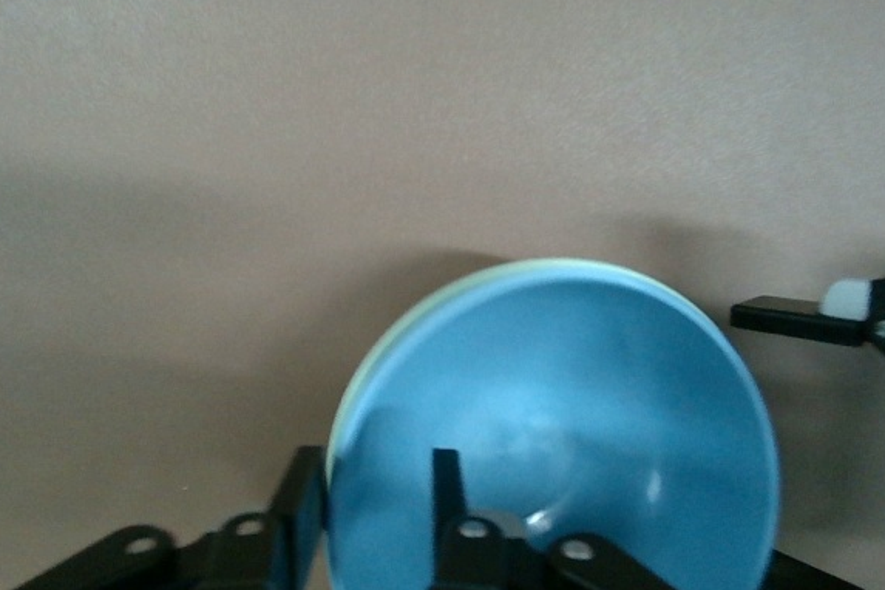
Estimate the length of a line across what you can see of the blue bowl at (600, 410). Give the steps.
Actual size ≈ 12.6 cm
Edges: (327, 457), (773, 438)
Size in pixels = sqrt((773 - 327)^2 + (457 - 438)^2) = 446 px
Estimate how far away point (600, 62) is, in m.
0.21
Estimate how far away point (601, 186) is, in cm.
21.7
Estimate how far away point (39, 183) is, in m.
0.21
